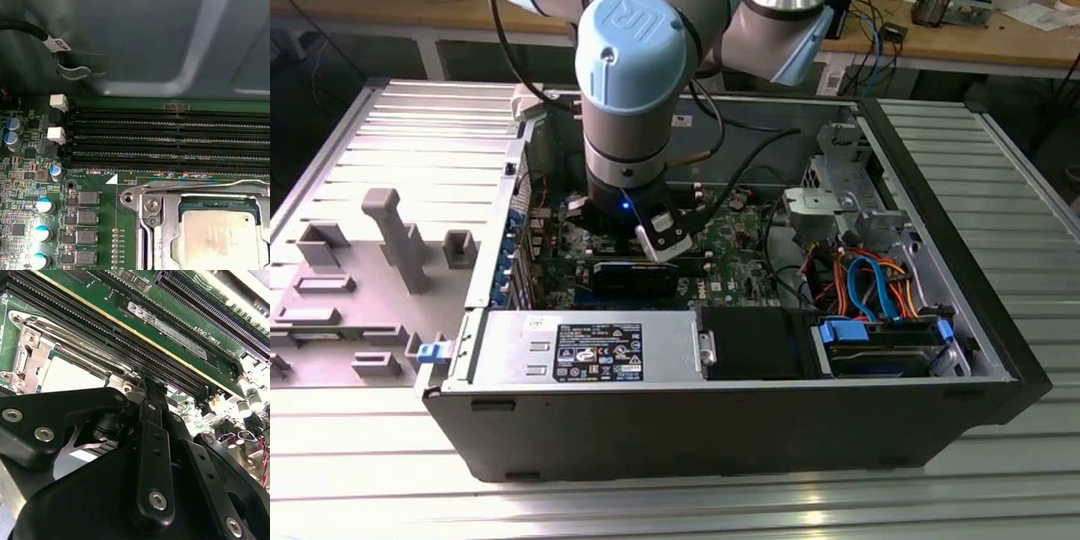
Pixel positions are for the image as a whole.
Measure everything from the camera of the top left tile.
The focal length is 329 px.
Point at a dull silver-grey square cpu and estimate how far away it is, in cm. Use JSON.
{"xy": [222, 252], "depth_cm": 16.4}
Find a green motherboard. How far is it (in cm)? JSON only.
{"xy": [93, 245], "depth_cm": 17.3}
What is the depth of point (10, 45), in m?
0.160
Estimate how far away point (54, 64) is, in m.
0.176
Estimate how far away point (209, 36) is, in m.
0.151
